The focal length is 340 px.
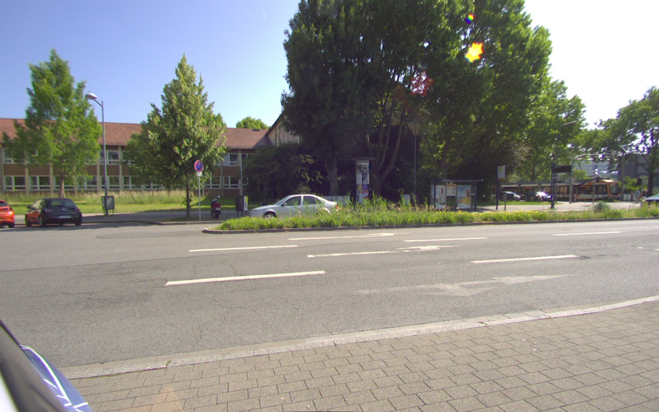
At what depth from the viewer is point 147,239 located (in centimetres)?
1092

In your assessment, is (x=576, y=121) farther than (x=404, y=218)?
Yes

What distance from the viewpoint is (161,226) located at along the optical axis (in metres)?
16.0

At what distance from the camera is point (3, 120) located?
58.3m

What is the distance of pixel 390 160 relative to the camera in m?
38.3

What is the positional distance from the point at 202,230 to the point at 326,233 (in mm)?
4966

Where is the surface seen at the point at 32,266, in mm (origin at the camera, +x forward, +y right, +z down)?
(7247, -6189, 1268)

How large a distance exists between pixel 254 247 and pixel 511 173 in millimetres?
35798

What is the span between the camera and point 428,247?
9436 millimetres

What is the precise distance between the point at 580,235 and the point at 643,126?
212 ft

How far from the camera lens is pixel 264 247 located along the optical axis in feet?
30.7

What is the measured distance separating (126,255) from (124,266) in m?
1.05

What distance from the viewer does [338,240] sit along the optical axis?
34.8ft

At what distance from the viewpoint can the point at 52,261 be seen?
785 centimetres

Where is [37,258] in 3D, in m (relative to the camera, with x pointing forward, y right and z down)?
(8.08, -6.77, 1.23)

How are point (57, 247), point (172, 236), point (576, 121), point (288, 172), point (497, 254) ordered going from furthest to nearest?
point (576, 121) > point (288, 172) > point (172, 236) > point (57, 247) > point (497, 254)

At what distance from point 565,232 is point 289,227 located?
33.2 feet

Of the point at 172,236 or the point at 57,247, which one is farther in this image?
the point at 172,236

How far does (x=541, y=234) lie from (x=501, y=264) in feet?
19.5

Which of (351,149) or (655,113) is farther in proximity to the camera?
(655,113)

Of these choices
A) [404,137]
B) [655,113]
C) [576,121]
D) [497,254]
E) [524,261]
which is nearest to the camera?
[524,261]

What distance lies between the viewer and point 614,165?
6140 cm

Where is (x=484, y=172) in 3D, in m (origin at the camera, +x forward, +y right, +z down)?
(36.13, 16.90, -3.35)
